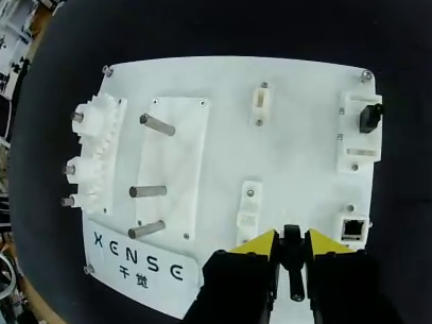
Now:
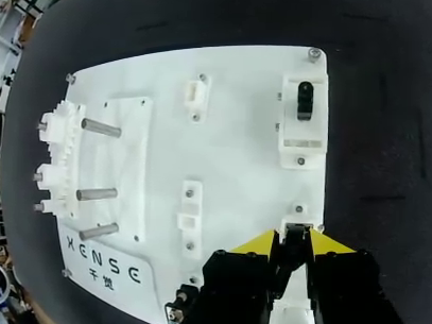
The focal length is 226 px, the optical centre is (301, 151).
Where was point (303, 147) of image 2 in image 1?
[359, 155]
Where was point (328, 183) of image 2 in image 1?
[372, 187]
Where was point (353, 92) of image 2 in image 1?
[394, 111]
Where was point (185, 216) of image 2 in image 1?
[244, 214]
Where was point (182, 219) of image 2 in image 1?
[240, 217]
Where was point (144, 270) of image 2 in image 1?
[190, 267]
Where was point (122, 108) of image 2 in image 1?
[177, 107]
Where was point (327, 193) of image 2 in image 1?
[371, 196]
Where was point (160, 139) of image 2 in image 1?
[220, 140]
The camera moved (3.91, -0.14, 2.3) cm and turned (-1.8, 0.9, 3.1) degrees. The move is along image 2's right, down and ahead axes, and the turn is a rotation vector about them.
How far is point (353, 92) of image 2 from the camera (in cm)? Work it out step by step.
Match in image 1: (394, 111)
Lens distortion: too large to triangulate
Estimated depth ≈ 17.0 cm
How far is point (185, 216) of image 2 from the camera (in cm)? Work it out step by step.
Match in image 1: (244, 214)
Lens distortion: too large to triangulate
Estimated depth ≈ 13.9 cm
